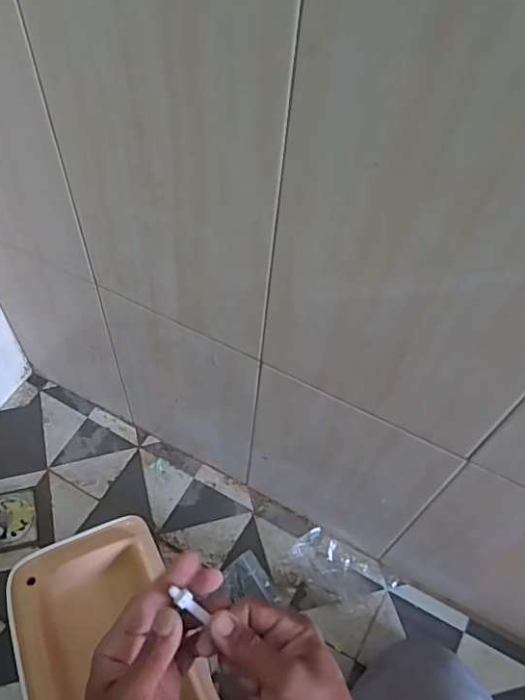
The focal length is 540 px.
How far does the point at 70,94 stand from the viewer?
51.0 cm

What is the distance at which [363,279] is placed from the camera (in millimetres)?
497

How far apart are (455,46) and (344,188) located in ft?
0.383

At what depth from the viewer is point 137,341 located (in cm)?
77.9

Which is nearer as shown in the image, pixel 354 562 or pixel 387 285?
pixel 387 285

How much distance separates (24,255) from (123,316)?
0.173 metres

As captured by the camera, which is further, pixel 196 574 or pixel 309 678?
pixel 196 574

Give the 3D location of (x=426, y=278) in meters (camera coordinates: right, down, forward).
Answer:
(0.128, -0.054, 0.461)

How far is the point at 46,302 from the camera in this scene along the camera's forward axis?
33.46 inches

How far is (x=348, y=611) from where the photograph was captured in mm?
826

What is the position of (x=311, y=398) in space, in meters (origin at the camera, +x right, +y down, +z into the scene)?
(0.056, 0.061, 0.661)

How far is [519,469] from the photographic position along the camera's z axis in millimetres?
570

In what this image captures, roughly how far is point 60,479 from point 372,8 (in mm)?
877

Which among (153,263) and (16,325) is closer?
(153,263)

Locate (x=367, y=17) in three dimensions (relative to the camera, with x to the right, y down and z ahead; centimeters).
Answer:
(5.9, -19.5, 35.8)

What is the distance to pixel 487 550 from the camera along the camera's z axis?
2.393 feet

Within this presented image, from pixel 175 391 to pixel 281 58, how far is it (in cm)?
53.8

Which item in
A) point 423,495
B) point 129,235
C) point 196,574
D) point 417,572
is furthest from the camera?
point 417,572

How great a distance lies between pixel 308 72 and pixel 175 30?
106mm

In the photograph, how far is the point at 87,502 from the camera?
0.941 meters

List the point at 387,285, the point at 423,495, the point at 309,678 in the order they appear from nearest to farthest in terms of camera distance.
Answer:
the point at 309,678
the point at 387,285
the point at 423,495

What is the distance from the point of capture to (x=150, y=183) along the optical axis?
53.7cm

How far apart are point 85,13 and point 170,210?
0.170 meters
